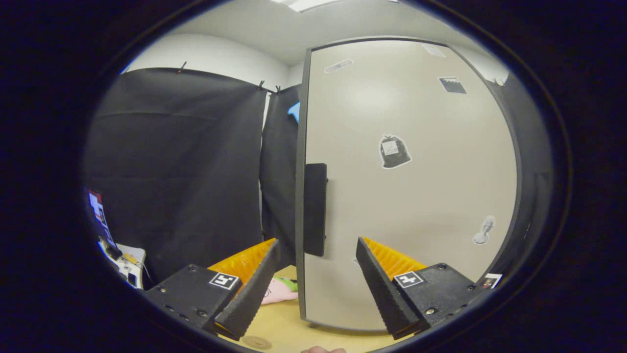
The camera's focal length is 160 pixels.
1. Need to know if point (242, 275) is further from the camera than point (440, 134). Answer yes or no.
no
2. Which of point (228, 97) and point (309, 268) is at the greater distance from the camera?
point (228, 97)
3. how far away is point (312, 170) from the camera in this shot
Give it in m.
0.227 meters
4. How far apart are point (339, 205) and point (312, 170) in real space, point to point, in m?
0.070 meters
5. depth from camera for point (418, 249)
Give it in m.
0.154 meters
